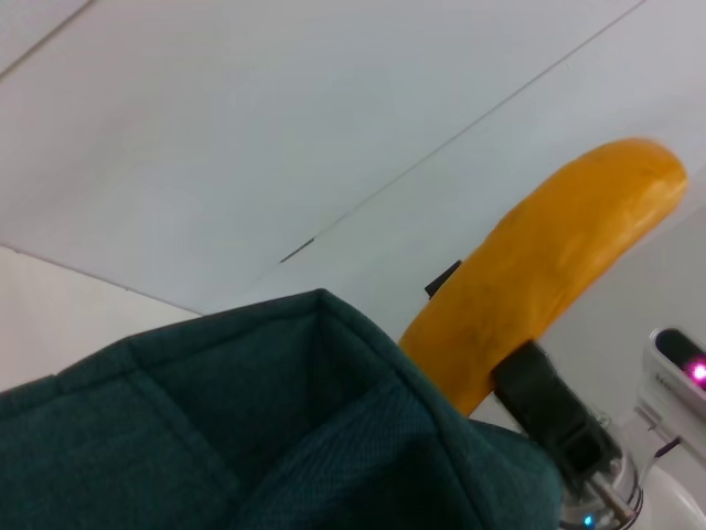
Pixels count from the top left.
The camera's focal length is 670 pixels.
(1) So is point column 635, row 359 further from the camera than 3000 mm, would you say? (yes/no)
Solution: no
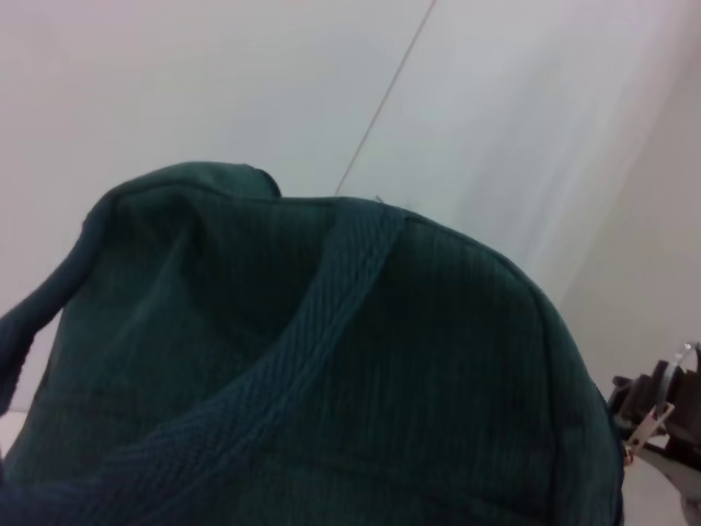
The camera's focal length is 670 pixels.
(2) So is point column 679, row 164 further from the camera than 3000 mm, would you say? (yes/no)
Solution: no
